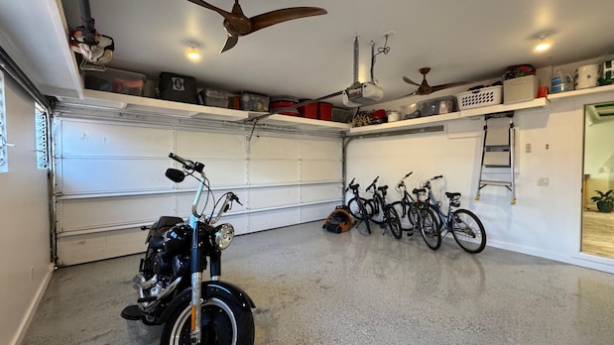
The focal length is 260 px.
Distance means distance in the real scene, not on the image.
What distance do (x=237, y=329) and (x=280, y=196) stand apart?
3.93m

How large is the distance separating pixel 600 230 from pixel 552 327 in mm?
4585

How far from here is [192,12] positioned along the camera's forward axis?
2269 millimetres

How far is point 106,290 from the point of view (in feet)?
9.33

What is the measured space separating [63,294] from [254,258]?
204 cm

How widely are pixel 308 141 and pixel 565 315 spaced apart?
15.6ft

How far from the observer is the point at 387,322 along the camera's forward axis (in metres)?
2.22

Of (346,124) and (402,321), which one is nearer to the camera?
(402,321)

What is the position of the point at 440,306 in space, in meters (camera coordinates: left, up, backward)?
(-1.26, -1.26, -2.44)

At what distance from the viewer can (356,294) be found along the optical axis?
8.82 ft

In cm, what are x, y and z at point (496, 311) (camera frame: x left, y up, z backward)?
(-172, -127, -236)

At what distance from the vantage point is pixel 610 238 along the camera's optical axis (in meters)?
4.35

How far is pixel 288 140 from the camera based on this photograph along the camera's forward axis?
222 inches

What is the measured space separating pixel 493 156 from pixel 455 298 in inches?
99.2

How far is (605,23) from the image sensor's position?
245 centimetres

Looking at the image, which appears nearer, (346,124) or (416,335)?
(416,335)

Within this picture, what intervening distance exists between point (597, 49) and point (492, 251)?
289cm

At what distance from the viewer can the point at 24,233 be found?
225 centimetres

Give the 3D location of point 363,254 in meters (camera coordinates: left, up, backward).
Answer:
(-0.85, -1.22, -3.90)

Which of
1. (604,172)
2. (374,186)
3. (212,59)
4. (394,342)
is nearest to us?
(394,342)

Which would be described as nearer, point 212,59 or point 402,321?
point 402,321

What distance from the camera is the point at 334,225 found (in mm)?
5161

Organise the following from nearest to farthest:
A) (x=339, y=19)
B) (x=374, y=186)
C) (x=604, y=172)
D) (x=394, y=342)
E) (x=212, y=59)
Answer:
(x=394, y=342) < (x=339, y=19) < (x=212, y=59) < (x=374, y=186) < (x=604, y=172)
